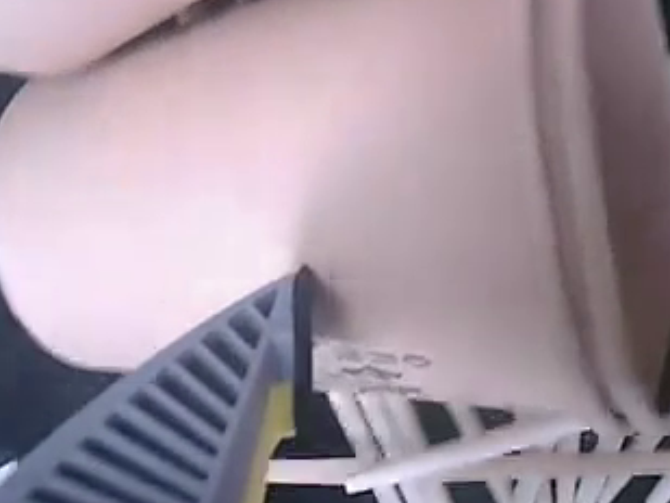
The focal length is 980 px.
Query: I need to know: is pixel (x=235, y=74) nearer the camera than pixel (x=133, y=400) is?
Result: No.
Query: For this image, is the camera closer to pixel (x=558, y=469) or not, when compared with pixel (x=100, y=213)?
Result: No.
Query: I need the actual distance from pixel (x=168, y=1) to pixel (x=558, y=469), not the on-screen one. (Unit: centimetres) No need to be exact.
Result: roughly 16 cm
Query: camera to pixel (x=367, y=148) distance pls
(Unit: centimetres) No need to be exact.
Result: Roughly 11 cm.
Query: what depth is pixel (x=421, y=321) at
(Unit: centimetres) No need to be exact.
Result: The depth is 12 cm.
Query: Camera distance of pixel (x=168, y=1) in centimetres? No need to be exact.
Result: Somewhere near 13 cm.
